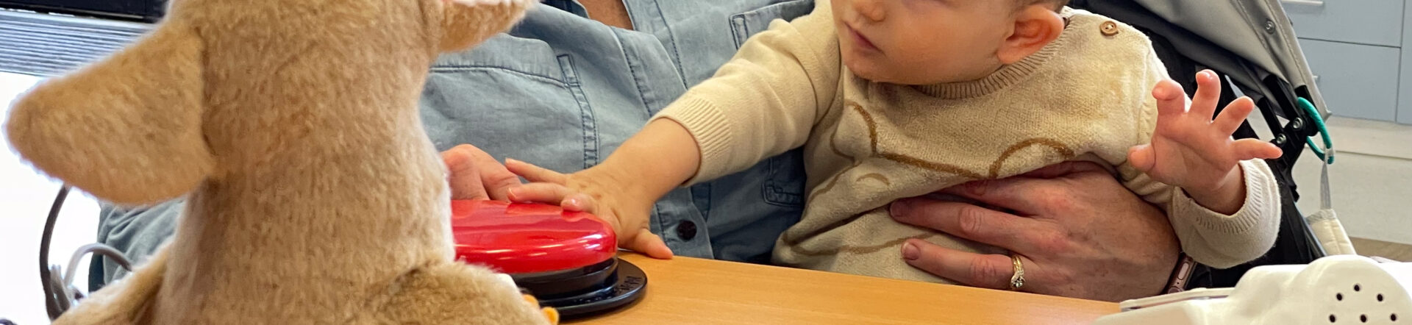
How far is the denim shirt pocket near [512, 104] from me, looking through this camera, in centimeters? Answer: 113.6 cm.
